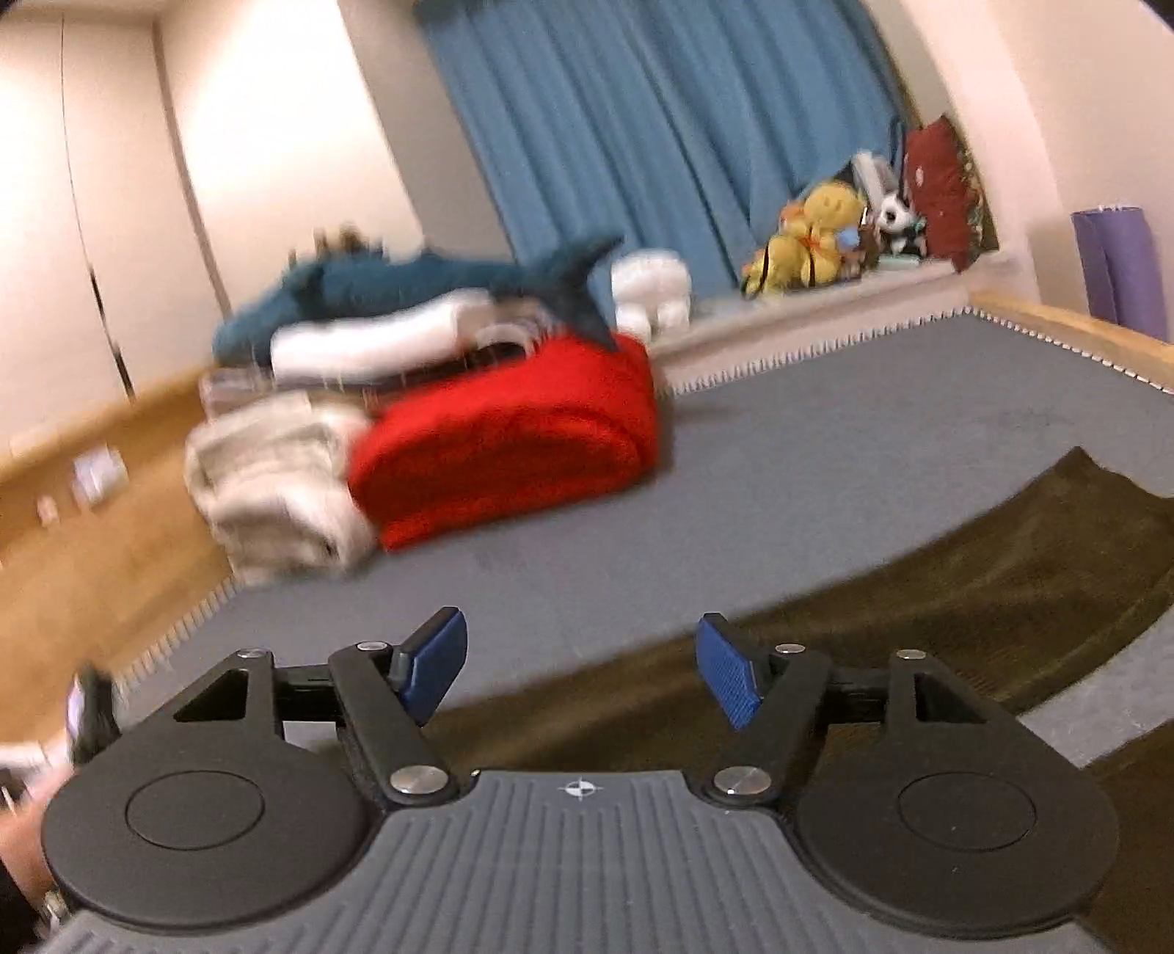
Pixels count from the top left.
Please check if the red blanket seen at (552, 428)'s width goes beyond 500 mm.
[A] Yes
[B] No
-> [B]
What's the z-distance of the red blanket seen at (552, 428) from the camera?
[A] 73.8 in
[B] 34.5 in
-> [B]
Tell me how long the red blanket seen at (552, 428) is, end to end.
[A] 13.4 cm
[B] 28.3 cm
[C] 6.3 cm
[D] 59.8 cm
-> [D]
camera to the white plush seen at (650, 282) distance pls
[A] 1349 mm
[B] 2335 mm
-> [A]
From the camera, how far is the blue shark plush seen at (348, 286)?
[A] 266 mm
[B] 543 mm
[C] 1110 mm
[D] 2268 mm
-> [C]
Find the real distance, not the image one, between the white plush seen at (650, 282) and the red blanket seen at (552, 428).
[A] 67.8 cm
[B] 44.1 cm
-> [A]
